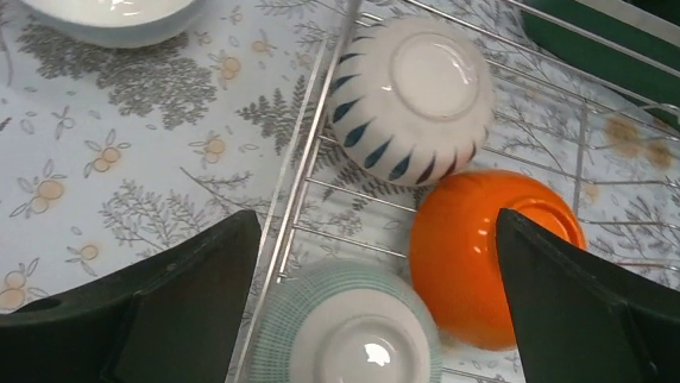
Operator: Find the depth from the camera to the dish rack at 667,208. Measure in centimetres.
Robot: 40.1 cm
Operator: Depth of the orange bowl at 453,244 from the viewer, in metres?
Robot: 0.264 m
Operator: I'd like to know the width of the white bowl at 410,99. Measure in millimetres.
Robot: 98 mm
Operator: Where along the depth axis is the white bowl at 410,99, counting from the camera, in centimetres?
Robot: 26.2 cm
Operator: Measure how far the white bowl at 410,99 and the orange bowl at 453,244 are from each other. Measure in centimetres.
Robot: 8.5 cm
